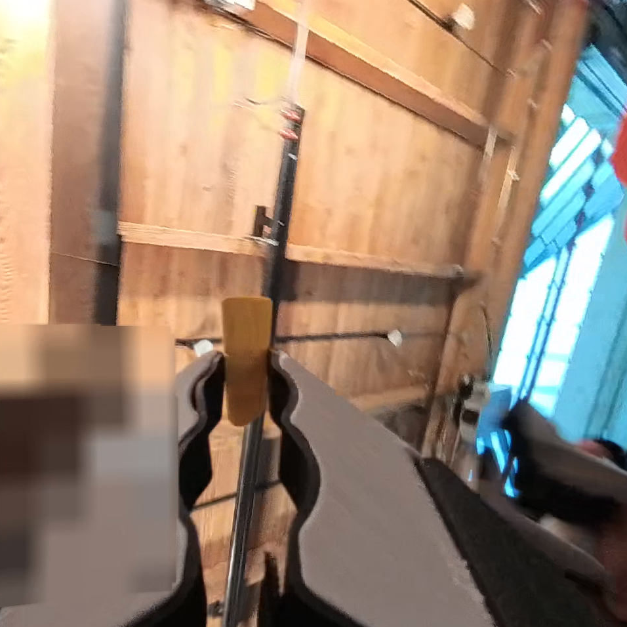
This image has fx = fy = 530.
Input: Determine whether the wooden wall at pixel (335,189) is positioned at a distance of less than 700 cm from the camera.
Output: yes
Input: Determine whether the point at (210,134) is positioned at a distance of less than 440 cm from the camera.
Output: yes
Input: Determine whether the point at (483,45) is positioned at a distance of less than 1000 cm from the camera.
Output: yes
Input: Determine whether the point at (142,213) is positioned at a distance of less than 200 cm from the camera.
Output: no
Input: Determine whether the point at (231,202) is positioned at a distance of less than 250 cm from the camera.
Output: no
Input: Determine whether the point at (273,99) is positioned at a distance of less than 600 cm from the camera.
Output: yes
